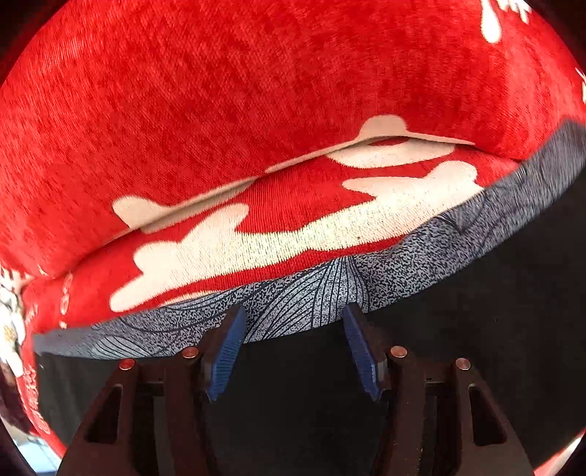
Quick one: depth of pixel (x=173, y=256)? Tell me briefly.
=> Relative to the camera, pixel (x=173, y=256) sits at a depth of 15.1 centimetres.
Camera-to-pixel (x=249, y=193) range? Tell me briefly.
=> The distance between the lens and pixel (x=249, y=193) is 15.4 centimetres.
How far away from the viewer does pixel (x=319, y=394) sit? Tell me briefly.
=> From the viewpoint of this photo, pixel (x=319, y=394) is 10.1 centimetres away.
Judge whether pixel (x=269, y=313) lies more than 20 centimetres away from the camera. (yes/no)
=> no
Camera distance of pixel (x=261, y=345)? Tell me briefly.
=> From the lens, pixel (x=261, y=345) is about 12.1 centimetres away.
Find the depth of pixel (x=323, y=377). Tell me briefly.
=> The camera sees pixel (x=323, y=377) at a depth of 10.6 centimetres.
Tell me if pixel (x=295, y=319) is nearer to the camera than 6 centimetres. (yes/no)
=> no
